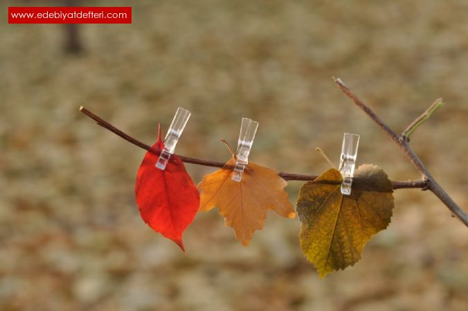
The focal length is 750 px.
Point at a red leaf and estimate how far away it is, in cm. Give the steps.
Pixel: (165, 194)
Endpoints: (158, 127), (183, 250)
Span in the image = √((183 − 158)² + (250 − 127)²) = 126 px
Physical span ≈ 6.8 cm
Distance = focal length × physical span / span in the image = 750 × 6.8 / 126 = 40.5 cm
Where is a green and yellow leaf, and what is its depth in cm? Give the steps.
Pixel: (343, 217)
Endpoints: (308, 258), (380, 168)
Span in the image = √((380 − 308)² + (258 − 168)²) = 115 px
Physical span ≈ 6.3 cm
Distance = focal length × physical span / span in the image = 750 × 6.3 / 115 = 41.1 cm
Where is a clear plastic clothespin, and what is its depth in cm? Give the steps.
Pixel: (173, 136)
Endpoints: (159, 168), (184, 109)
Span in the image = √((184 − 159)² + (168 − 109)²) = 64 px
Physical span ≈ 3.4 cm
Distance = focal length × physical span / span in the image = 750 × 3.4 / 64 = 39.8 cm
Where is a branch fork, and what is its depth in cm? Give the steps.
Pixel: (373, 116)
Endpoints: (79, 108), (467, 216)
Span in the image = √((467 − 79)² + (216 − 108)²) = 403 px
Physical span ≈ 21.4 cm
Distance = focal length × physical span / span in the image = 750 × 21.4 / 403 = 39.8 cm
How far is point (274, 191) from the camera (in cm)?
40.1
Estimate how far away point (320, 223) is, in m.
0.411
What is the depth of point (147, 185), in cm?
40.5
